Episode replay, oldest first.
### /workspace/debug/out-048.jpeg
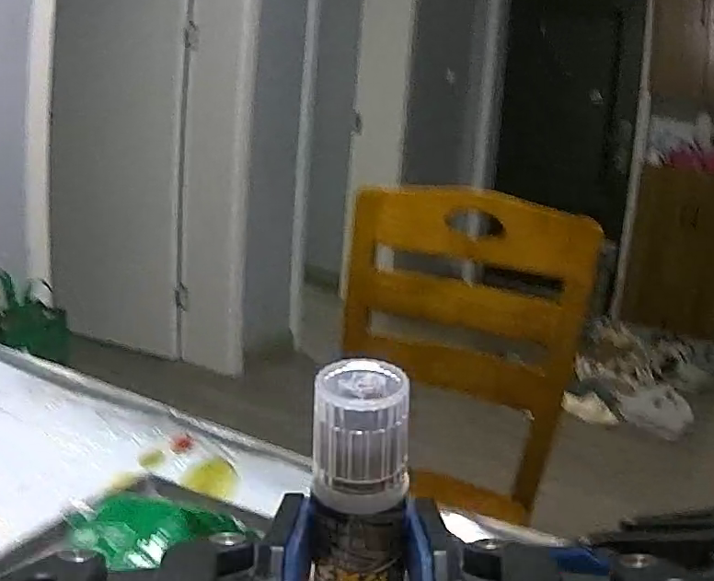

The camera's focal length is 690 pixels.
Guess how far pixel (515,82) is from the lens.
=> 4.0 metres
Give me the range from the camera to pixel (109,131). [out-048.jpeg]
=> 2.6 metres
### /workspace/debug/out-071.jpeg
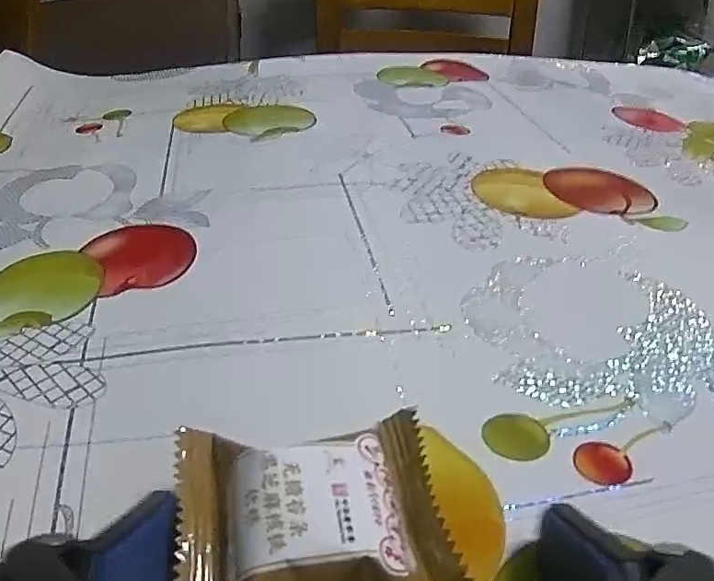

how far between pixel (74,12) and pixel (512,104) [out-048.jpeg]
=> 2.6 metres
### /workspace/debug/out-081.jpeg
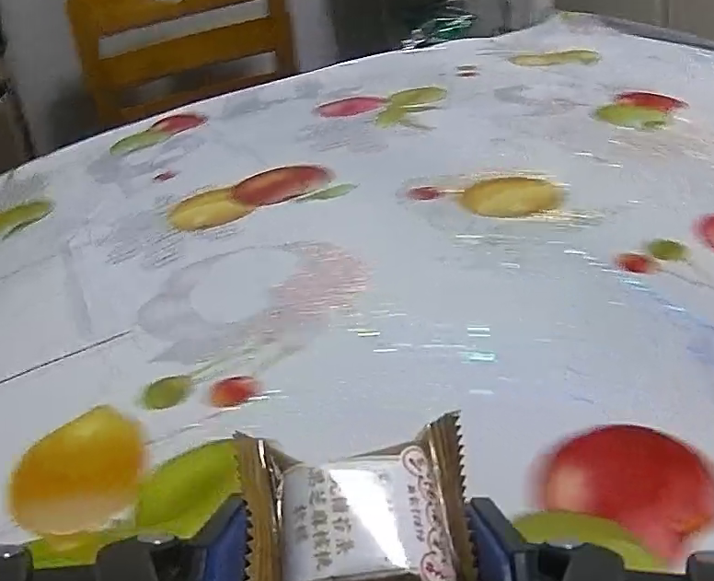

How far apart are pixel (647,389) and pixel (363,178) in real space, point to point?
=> 0.2 metres
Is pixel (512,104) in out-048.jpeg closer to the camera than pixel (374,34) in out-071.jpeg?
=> No
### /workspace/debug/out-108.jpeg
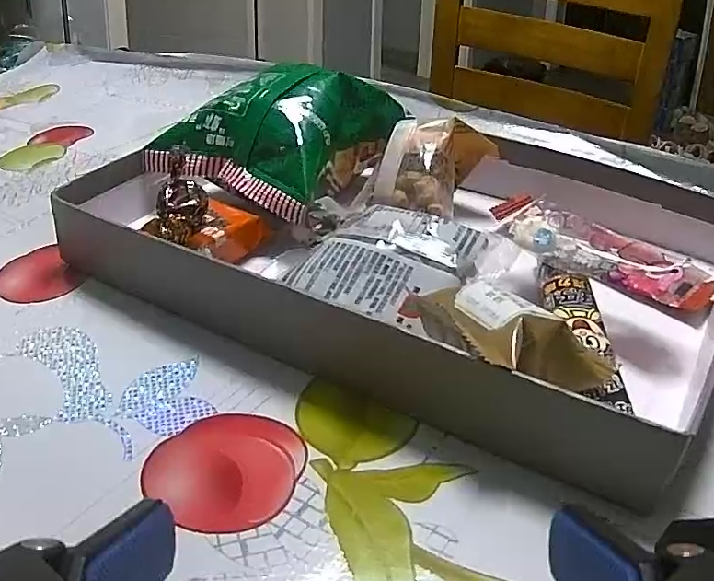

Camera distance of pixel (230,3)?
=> 2.5 metres
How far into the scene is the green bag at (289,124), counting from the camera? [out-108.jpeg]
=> 0.3 metres
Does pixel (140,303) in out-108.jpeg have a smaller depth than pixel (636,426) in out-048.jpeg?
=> Yes
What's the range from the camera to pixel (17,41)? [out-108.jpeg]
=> 1.3 metres
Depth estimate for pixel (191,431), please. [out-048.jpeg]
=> 0.5 metres
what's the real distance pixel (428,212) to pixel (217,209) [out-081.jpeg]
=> 0.1 metres
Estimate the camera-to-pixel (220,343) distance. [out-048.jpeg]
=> 2.6 metres
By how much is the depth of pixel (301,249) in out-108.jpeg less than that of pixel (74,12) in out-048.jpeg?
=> 2.2 metres
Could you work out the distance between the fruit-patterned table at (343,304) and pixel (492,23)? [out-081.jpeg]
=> 1.4 metres
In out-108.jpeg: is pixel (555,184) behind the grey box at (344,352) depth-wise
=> Yes
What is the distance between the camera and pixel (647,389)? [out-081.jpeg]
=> 0.2 metres
